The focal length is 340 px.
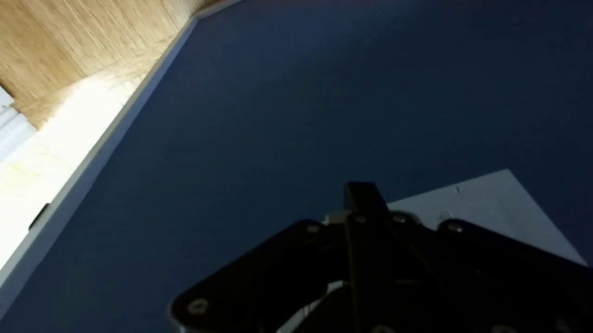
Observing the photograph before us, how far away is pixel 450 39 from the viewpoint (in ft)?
1.22

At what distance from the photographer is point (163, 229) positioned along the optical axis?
0.32 m

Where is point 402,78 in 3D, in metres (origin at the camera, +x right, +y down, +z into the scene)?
(0.107, -0.093, 0.350)

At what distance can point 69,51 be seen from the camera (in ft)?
4.11

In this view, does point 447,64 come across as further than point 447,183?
Yes

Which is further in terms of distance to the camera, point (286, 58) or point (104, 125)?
point (104, 125)

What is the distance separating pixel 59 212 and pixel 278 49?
400mm

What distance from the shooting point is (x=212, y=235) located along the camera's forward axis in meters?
0.28

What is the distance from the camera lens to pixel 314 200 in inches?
10.51

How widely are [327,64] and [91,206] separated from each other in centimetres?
35.1

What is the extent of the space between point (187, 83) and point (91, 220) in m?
0.34

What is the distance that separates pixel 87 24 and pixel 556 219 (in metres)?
1.44

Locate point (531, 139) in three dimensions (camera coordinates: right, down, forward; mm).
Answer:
(157, -19, 230)

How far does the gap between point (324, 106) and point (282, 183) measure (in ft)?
0.38

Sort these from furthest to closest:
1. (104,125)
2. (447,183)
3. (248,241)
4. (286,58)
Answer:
(104,125) > (286,58) > (248,241) > (447,183)

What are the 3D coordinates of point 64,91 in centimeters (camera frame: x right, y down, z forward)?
(-93.5, -30.7, 135.6)

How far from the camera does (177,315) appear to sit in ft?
0.26

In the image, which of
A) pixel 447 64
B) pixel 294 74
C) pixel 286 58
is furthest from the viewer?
pixel 286 58

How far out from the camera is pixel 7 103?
1.36m

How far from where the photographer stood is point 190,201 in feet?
1.11

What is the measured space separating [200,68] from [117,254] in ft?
1.53

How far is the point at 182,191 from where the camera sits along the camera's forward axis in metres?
0.36

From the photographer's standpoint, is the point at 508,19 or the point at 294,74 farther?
the point at 294,74
